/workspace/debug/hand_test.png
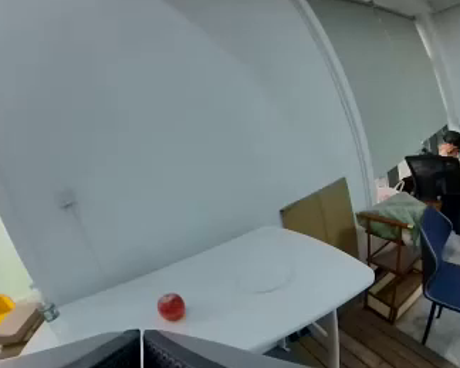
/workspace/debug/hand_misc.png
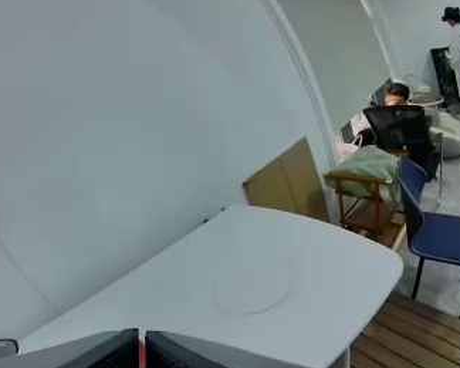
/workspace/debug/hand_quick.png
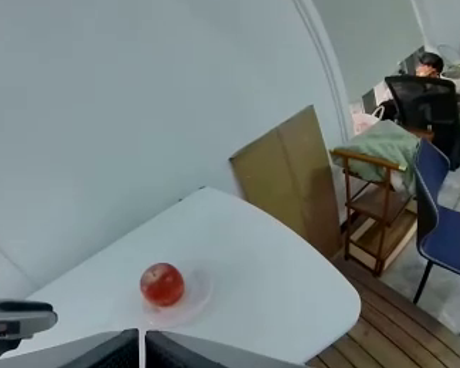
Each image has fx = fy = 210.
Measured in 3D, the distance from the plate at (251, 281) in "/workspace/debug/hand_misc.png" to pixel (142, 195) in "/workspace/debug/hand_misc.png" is 21 inches.
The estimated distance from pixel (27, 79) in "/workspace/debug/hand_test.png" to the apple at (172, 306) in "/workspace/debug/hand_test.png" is 49 inches.
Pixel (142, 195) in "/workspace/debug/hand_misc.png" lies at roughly 31 inches from the camera.
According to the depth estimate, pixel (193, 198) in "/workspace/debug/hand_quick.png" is 28 inches from the camera.
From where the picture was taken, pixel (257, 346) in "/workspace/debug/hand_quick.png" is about 10 inches away.
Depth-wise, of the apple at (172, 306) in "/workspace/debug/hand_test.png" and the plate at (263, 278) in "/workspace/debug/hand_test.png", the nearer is the apple.
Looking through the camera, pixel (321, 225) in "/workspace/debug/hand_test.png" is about 56 inches away.
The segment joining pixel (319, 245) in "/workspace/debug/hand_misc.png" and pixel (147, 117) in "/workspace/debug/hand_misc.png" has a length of 29 inches.
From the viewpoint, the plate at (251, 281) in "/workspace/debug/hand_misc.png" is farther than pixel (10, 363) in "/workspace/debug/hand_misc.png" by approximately 17 inches.
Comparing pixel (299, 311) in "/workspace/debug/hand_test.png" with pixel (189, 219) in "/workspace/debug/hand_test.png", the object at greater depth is pixel (189, 219) in "/workspace/debug/hand_test.png".
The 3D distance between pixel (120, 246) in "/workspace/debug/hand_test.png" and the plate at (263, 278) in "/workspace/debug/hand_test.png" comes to 27 inches.
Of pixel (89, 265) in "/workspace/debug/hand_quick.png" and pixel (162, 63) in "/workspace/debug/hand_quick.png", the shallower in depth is pixel (89, 265) in "/workspace/debug/hand_quick.png".
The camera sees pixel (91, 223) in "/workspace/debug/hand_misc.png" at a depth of 26 inches.
